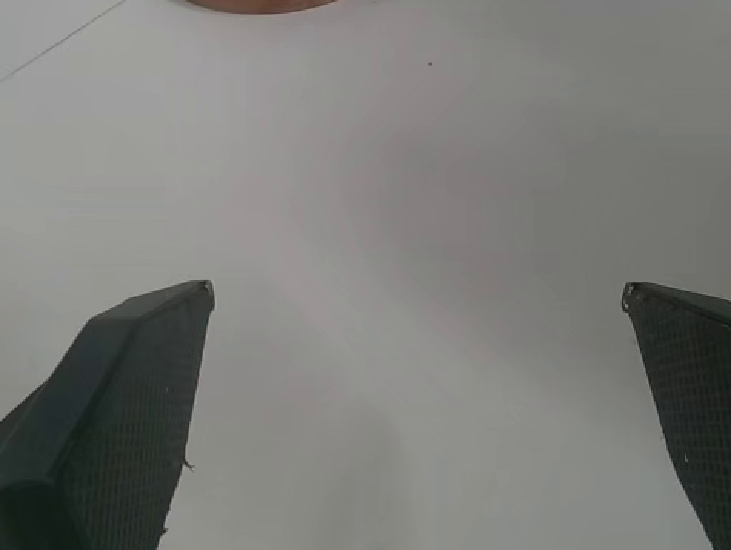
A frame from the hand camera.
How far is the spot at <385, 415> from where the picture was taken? 17.6 cm
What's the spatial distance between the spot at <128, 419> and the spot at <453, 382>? 11.9 cm
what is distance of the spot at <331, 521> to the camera 16.6 cm
